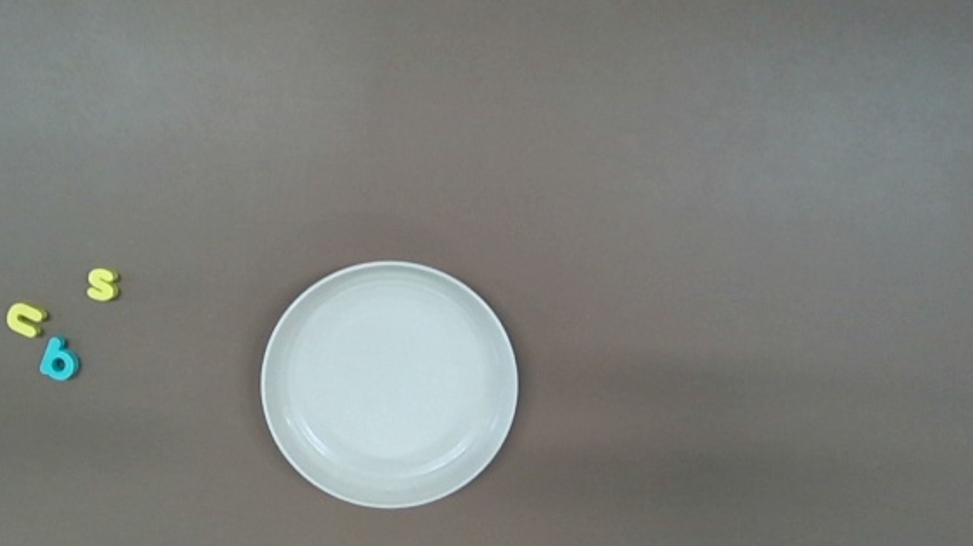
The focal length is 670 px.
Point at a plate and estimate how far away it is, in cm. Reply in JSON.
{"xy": [391, 390], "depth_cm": 54.2}
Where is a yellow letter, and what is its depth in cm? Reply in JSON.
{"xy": [101, 279], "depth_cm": 51.5}
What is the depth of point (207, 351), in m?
0.535
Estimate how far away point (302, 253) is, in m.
0.522
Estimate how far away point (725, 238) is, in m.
0.529
